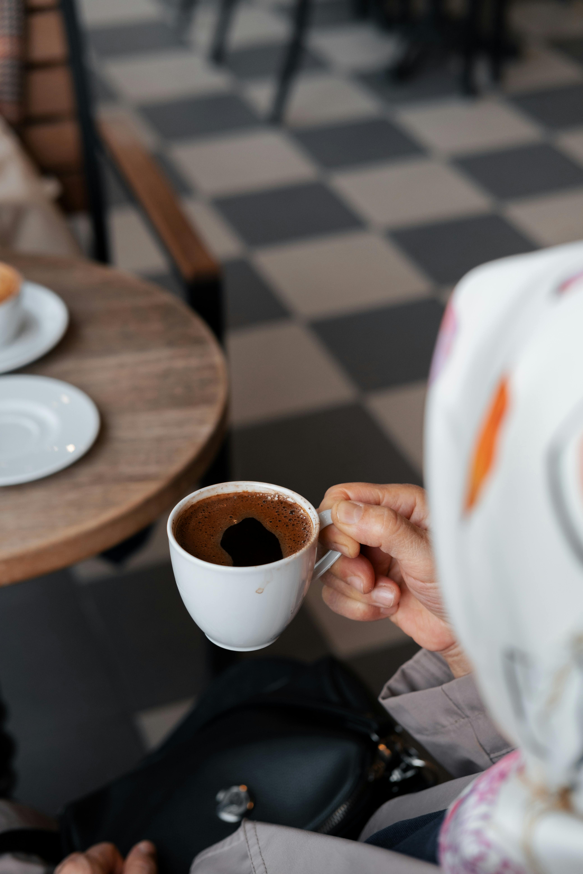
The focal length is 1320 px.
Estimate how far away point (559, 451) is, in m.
0.484
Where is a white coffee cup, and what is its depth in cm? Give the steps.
Pixel: (252, 587)
Edge pixels: (197, 624), (329, 510)
Apparent size = √((329 - 197)² + (624 - 510)²) = 174 px
Actual size ≈ 8.5 cm
Distance from the camera = focal length · actual size / apparent size = 1320 · 8.5 / 174 = 64.5 cm
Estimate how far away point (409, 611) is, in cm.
76.3
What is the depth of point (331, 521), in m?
0.688
